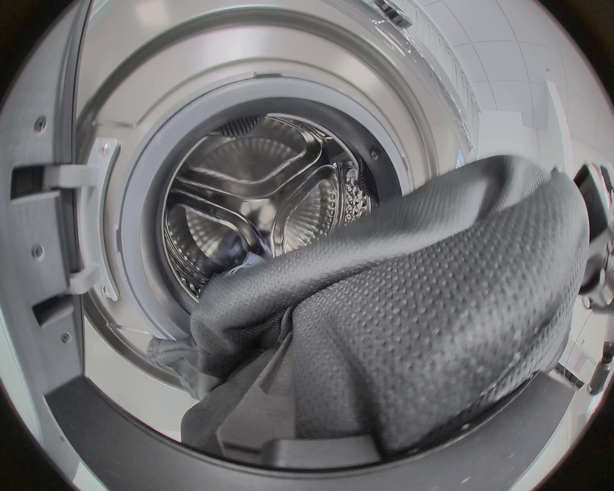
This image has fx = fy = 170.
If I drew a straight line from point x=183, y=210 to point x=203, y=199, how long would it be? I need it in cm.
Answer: ~5.9 cm
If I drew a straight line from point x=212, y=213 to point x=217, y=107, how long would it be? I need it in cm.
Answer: ~32.6 cm
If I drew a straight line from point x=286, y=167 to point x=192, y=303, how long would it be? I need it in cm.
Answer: ~35.9 cm
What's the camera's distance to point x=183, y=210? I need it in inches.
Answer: ~13.3 in
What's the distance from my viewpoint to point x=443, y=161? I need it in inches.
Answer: ~7.6 in
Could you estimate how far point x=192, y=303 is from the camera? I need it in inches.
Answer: ~7.3 in
